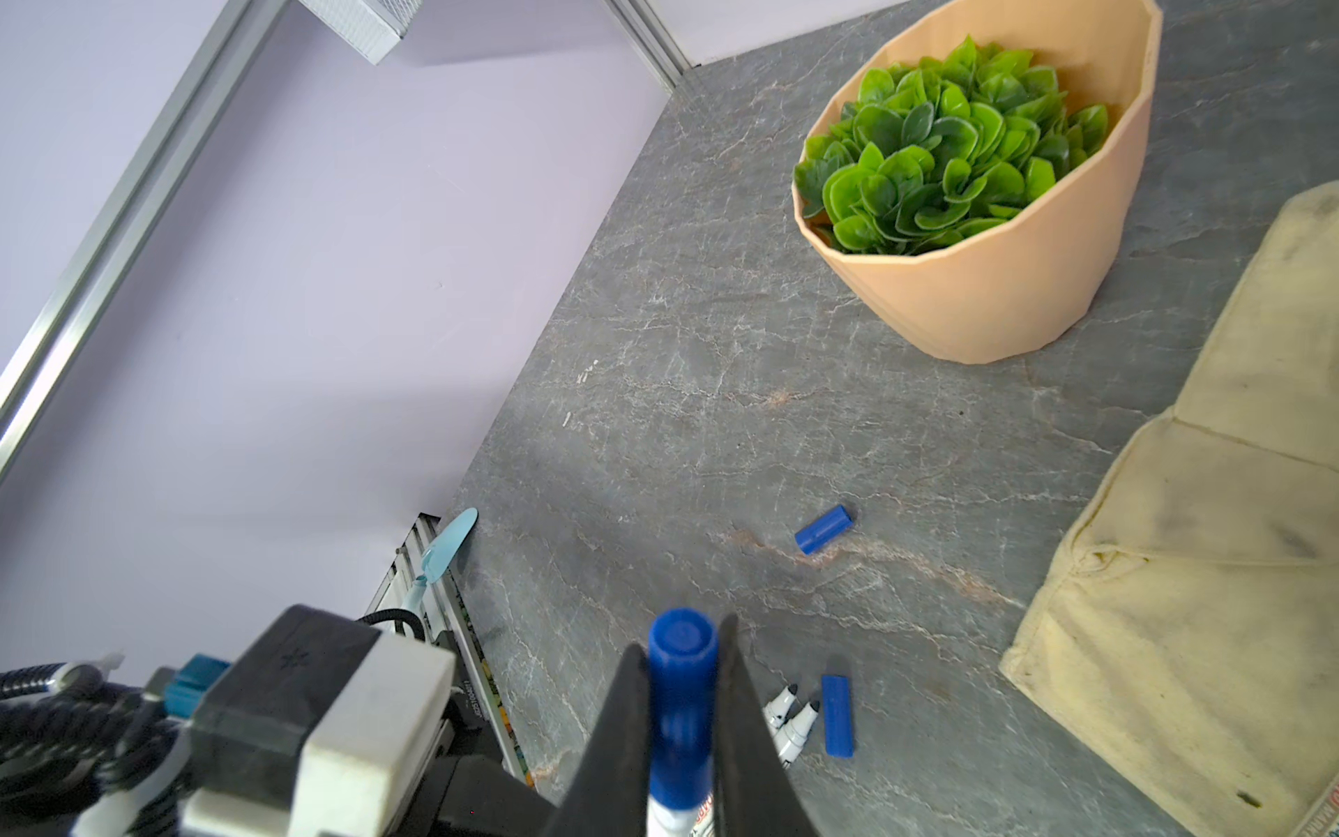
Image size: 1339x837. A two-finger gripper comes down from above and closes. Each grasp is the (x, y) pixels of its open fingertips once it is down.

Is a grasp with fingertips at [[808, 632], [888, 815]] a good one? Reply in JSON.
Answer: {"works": false, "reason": "blocked"}

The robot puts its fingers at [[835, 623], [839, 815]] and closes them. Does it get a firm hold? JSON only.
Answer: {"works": true}

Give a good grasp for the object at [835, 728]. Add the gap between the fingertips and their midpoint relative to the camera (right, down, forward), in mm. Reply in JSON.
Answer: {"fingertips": [[838, 650], [848, 785]], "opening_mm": 57, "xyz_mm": [87, 153, 247]}

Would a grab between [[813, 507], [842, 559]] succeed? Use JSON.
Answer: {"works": true}

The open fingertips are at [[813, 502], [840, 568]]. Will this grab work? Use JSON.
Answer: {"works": true}

